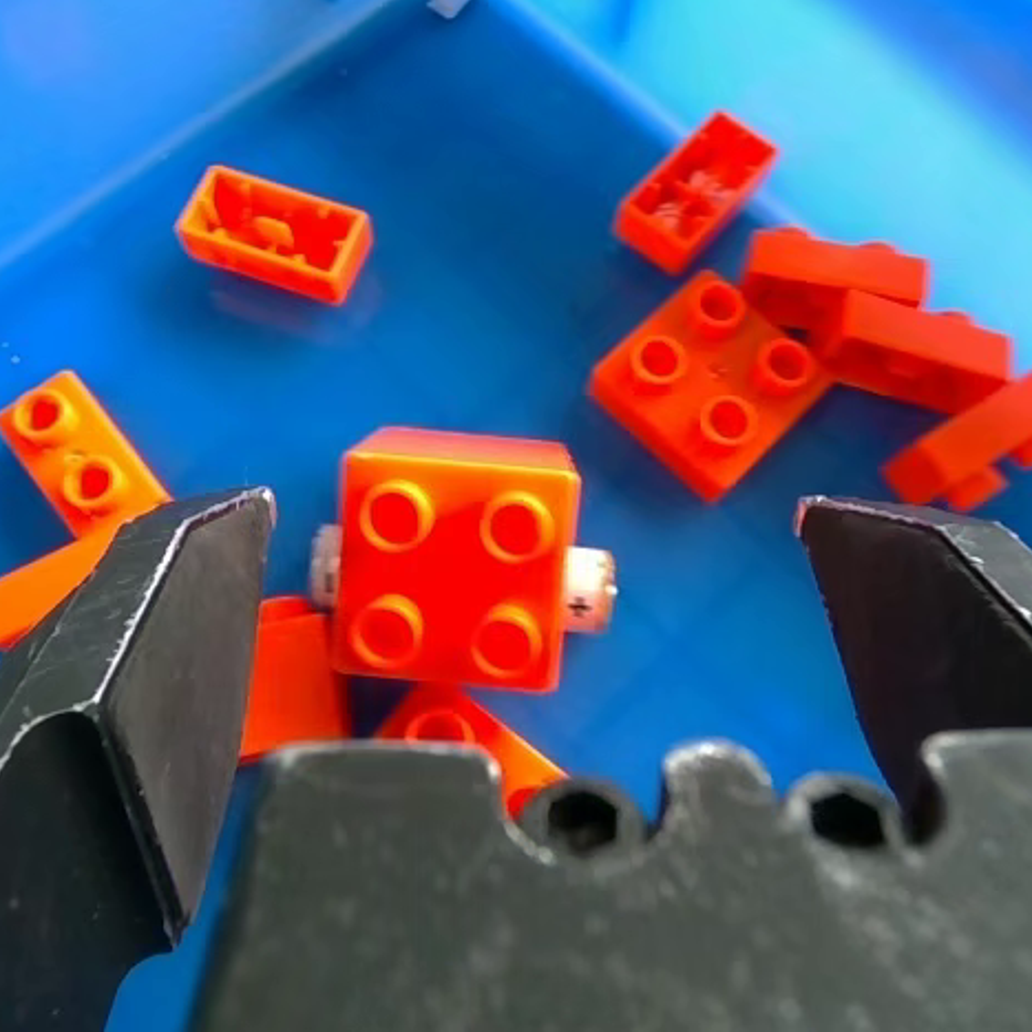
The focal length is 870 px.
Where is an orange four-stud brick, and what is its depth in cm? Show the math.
Location: (456, 560)
Endpoints: (343, 549), (563, 568)
Size in the image = √((563 - 343)² + (568 - 549)²) = 221 px
Real size ≈ 3.1 cm
Depth = focal length × real size / size in the image = 870 × 3.1 / 221 = 12.2 cm
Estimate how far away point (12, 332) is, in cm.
15.8
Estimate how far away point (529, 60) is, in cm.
18.0
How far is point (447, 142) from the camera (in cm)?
17.5
